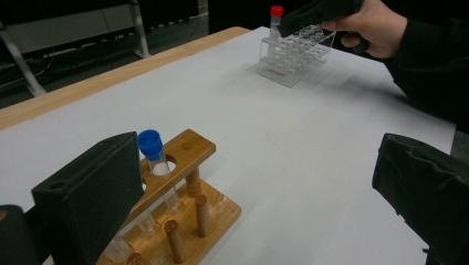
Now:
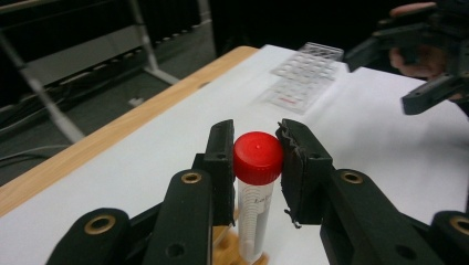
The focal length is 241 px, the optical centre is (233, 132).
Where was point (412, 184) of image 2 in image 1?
hidden
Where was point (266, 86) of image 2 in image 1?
[255, 60]
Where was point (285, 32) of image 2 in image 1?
hidden
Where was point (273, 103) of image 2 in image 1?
[261, 75]
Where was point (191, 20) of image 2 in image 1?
[189, 12]
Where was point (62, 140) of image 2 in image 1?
hidden
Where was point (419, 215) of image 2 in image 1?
hidden
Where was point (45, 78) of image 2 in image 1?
[26, 46]
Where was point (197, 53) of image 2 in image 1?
hidden
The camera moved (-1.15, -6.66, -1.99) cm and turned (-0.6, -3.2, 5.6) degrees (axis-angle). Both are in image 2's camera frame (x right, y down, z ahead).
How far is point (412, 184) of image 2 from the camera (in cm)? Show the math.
Same point in image 1: hidden, so can't triangulate
Estimated depth ≈ 33.5 cm
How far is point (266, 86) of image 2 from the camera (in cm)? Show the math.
Same point in image 1: (255, 60)
Lens distortion: small
With the camera's turn undone = (255, 60) rotated by (0.6, 3.2, -5.6) degrees = (261, 54)
Parallax in y = 54 - 86 = -32 px
Pixels from centre = 54 - 132 = -78 px
Depth = (focal length · move down - pixels from centre · move ahead) / parallax = (241 · (-6.66) - (-78) · (-1.99)) / (-32) = (-1605.06 - 155.22) / (-32) = -1760.28 / (-32) = 55.0 cm
